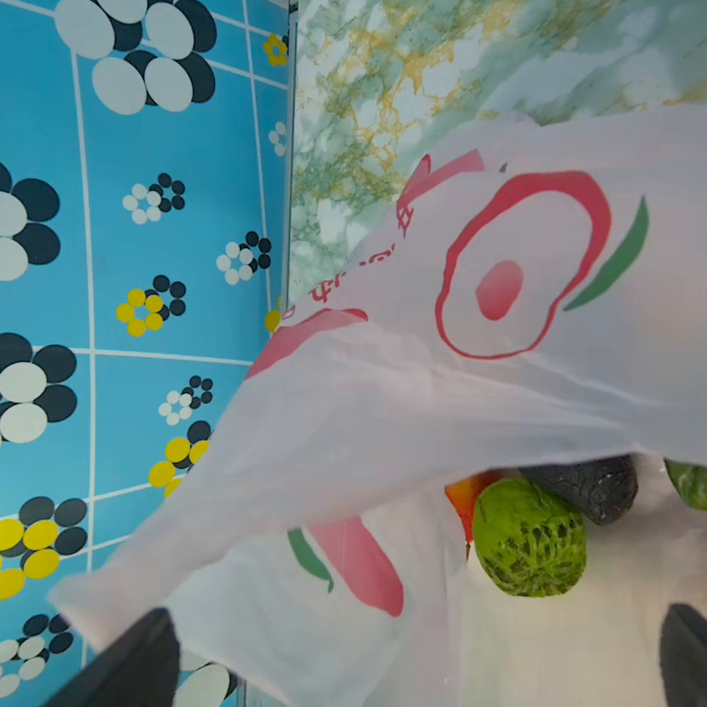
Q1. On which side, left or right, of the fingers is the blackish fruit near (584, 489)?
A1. right

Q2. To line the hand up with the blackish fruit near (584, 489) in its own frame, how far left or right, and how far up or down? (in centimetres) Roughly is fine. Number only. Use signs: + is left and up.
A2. [-10, -10]

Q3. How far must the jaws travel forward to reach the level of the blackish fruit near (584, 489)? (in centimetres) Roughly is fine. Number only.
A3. 15

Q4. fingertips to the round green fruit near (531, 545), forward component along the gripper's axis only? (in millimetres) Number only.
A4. 141

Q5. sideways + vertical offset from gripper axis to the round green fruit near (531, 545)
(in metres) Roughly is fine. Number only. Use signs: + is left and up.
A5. [-0.07, -0.12]

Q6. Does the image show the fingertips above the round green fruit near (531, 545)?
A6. no

